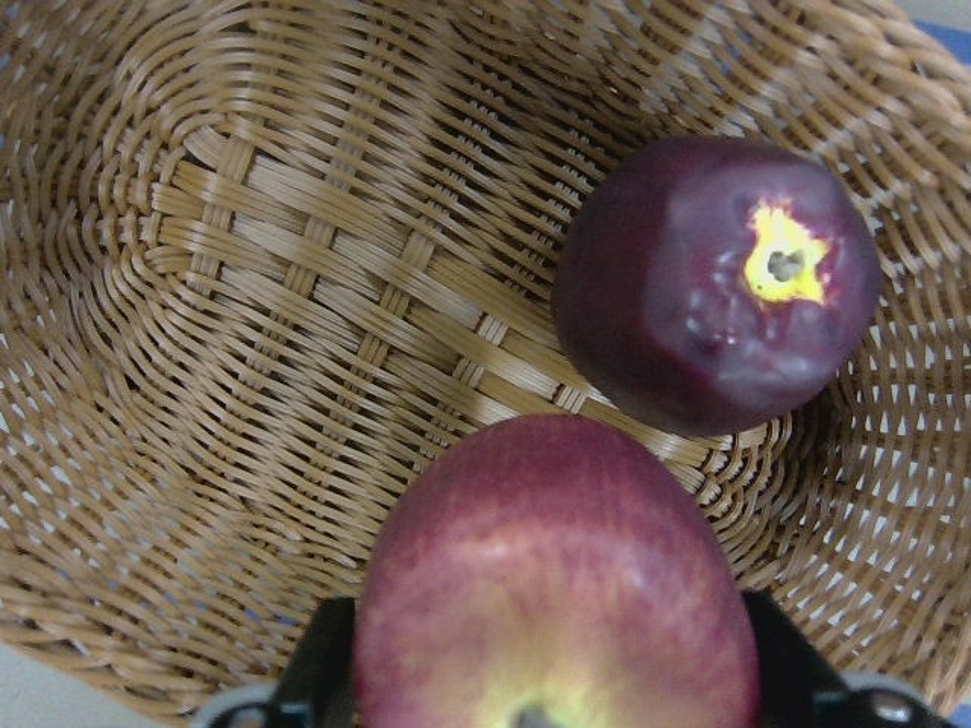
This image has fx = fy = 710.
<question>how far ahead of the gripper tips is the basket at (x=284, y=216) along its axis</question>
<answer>7.2cm</answer>
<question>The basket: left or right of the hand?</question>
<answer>left</answer>
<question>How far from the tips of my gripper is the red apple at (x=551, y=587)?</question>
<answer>4.8cm</answer>
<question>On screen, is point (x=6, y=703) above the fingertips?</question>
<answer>no</answer>
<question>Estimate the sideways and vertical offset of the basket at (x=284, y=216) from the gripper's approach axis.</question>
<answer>left by 7.6cm, then up by 9.7cm</answer>
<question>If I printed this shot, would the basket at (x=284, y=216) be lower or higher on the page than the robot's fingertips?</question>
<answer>higher</answer>
